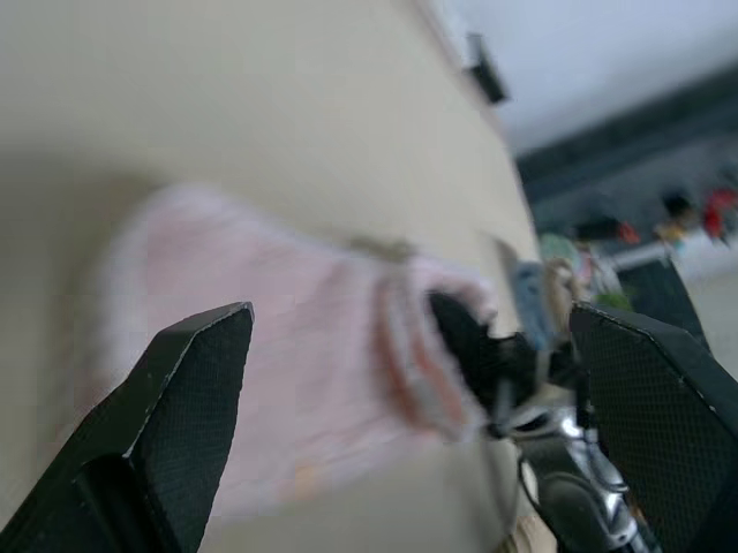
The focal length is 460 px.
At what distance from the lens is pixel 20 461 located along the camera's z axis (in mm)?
108

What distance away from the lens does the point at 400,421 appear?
26.3 centimetres

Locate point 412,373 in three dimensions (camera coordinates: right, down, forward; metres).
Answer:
(0.024, 0.054, 0.253)

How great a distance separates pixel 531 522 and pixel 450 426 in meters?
0.24

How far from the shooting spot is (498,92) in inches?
34.88

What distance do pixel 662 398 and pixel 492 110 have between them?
92.3 centimetres

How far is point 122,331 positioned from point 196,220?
2.09 inches

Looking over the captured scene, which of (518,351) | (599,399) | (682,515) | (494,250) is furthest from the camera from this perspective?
(494,250)

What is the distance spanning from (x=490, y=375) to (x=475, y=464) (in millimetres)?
80

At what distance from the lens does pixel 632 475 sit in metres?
0.08

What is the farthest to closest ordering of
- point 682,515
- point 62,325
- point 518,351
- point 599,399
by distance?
1. point 518,351
2. point 62,325
3. point 599,399
4. point 682,515

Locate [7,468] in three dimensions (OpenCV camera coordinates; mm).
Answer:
(-85, 45, 106)

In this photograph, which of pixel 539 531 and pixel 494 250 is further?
pixel 494 250

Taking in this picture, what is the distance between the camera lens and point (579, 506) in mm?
348

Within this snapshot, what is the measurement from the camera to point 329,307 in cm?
22.0

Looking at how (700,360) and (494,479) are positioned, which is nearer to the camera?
(700,360)

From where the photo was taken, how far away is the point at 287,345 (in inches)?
7.56

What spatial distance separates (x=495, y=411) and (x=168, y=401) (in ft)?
0.91

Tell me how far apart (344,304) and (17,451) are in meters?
0.14

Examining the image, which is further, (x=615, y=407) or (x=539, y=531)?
(x=539, y=531)

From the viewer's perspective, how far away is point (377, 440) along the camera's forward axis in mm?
239

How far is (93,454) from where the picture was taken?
0.181ft

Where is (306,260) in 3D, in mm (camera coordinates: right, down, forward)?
(-30, -8, 220)
